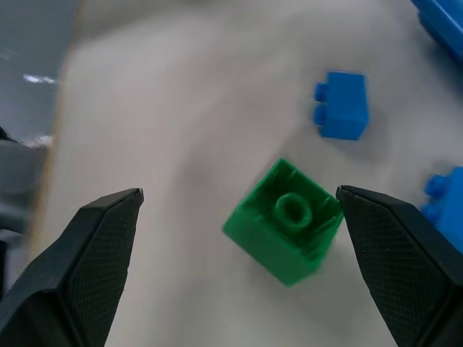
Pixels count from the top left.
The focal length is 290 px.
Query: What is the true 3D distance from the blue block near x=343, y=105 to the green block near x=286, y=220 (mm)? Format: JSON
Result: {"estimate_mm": 65}
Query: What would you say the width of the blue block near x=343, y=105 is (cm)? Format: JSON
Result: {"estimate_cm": 2.4}
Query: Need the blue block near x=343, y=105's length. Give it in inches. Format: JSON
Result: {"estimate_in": 1.3}
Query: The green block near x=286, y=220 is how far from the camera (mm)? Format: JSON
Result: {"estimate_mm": 106}
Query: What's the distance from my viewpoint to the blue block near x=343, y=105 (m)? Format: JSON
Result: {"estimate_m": 0.134}
